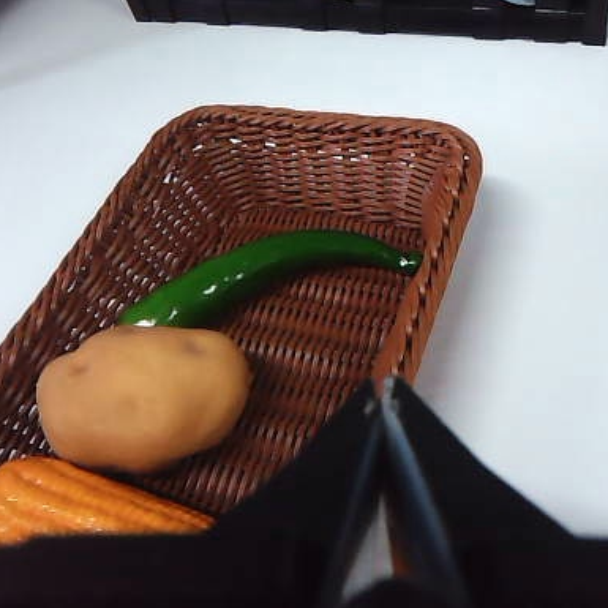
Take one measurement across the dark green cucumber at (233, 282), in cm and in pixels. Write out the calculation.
Actual size ~ 13.8 cm
Edges: (124, 311), (384, 243)
Size in the image = sqrt((384 - 124)**2 + (311 - 243)**2) = 269 px
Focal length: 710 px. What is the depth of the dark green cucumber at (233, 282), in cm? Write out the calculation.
Distance from the camera = focal length * actual size / size in the image = 710 * 13.8 / 269 = 36.4 cm
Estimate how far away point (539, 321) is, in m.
0.377
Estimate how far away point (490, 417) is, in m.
0.347
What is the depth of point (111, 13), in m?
0.669
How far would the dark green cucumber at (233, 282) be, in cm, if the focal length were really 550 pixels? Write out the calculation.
Distance from the camera = focal length * actual size / size in the image = 550 * 13.8 / 269 = 28.2 cm
